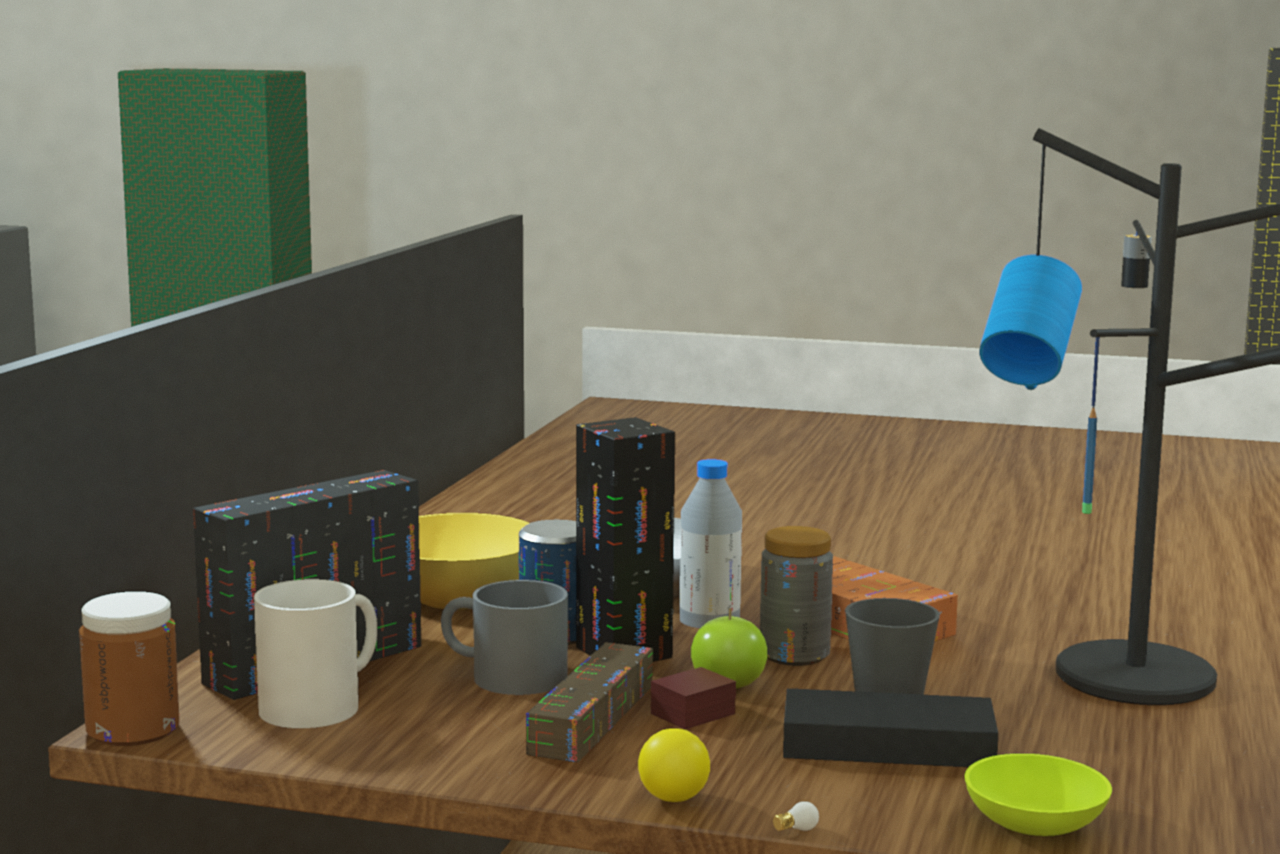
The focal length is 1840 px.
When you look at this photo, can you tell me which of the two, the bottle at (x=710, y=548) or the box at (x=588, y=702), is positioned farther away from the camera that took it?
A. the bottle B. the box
A

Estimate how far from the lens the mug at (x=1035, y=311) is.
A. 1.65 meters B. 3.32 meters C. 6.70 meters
A

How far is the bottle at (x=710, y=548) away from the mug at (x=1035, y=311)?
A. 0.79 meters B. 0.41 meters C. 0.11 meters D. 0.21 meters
B

